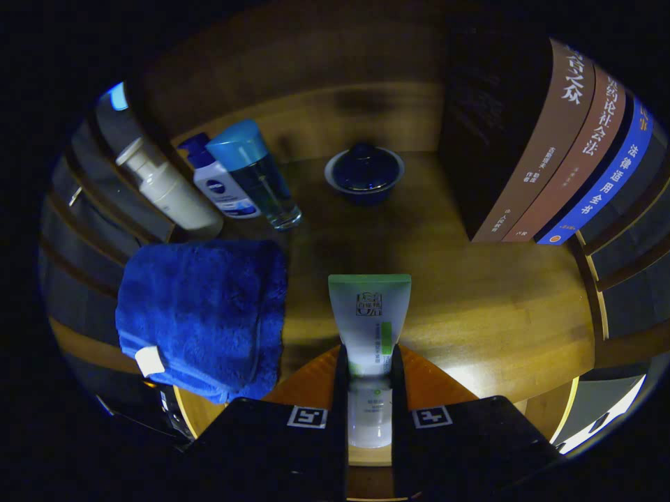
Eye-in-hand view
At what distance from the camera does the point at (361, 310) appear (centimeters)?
11.5 centimeters.
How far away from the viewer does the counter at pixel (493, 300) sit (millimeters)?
161 millimeters.
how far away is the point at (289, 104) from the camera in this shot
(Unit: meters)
0.209 meters.
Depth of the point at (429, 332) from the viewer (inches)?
6.5 inches.
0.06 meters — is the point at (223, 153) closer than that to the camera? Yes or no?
No.
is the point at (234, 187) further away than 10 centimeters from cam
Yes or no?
Yes.
